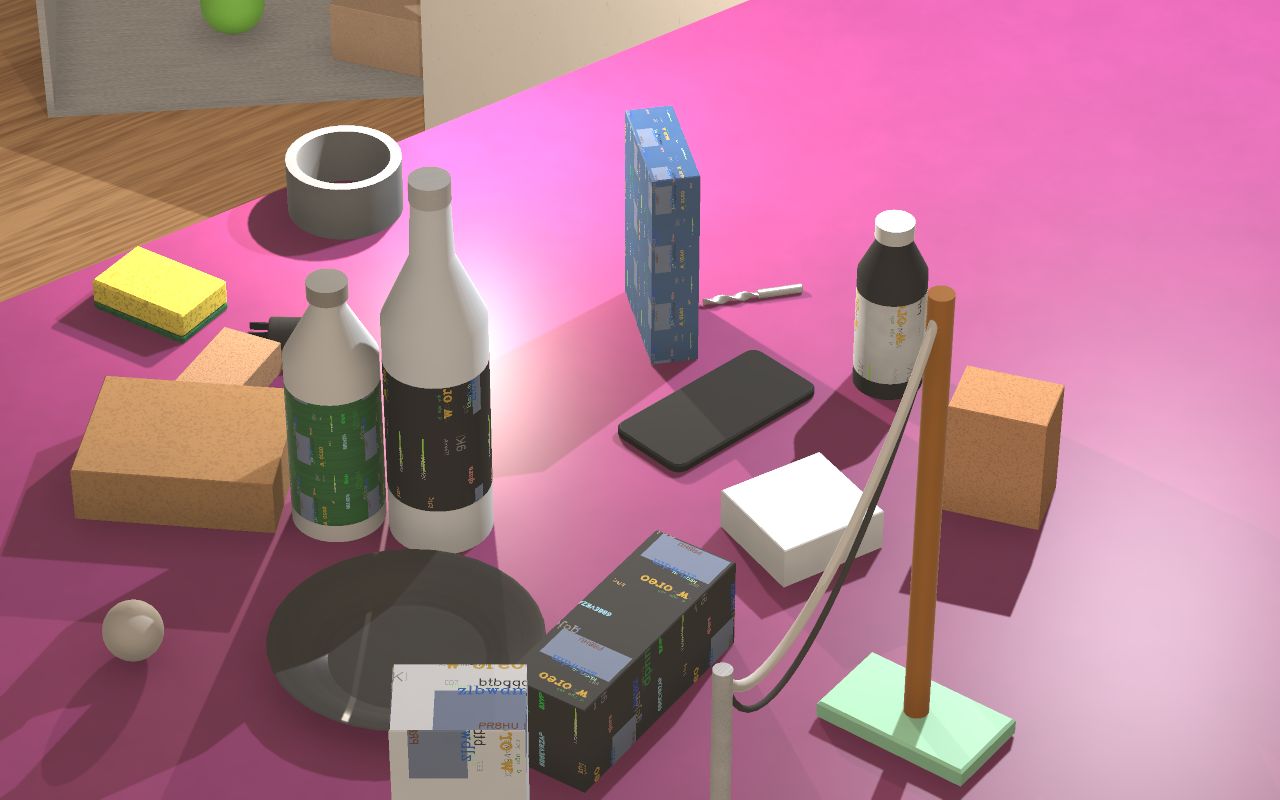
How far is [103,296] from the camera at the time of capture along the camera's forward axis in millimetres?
3043

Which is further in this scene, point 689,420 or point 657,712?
point 689,420

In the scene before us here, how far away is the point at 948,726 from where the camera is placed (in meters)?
2.649

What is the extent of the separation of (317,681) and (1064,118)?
0.930 m

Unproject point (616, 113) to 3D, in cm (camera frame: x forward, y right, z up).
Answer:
(328.3, -2.0, 24.1)

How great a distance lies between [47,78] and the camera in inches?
173.02

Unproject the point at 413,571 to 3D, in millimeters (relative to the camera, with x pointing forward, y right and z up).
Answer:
(2778, -161, -122)

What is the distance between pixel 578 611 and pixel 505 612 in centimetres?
10.6

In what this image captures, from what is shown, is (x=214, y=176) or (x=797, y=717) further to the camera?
(x=214, y=176)

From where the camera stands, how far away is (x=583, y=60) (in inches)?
158.54

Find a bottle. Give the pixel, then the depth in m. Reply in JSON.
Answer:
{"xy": [334, 416], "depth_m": 2.759}

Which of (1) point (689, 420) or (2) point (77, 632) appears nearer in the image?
(2) point (77, 632)

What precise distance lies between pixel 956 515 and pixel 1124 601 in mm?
149

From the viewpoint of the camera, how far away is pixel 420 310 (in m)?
2.699

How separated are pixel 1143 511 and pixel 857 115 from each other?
0.562 metres

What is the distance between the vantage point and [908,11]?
341.5cm

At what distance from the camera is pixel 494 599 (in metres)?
2.756

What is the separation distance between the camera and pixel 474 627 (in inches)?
108.11
